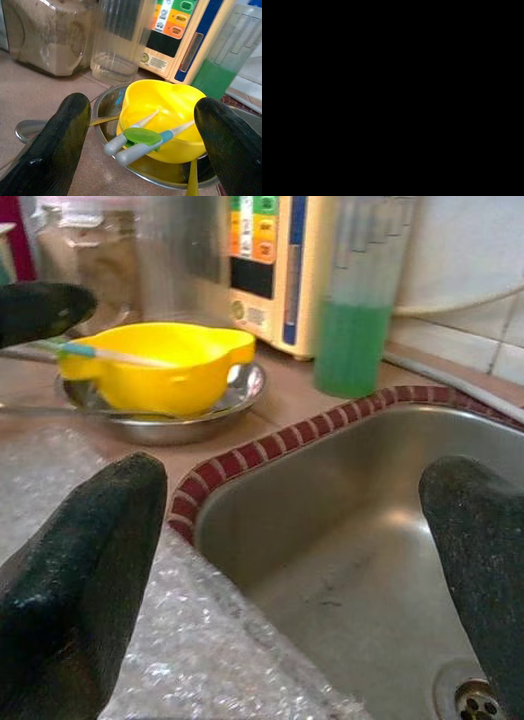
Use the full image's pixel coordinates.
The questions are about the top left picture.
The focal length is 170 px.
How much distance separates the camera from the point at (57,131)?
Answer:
64 millimeters
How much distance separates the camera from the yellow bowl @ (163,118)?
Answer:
226 millimeters
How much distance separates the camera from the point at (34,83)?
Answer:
243 millimeters
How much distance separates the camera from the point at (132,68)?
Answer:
312 millimeters
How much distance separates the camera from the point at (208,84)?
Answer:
290 millimeters
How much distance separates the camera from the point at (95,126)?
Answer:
168 millimeters
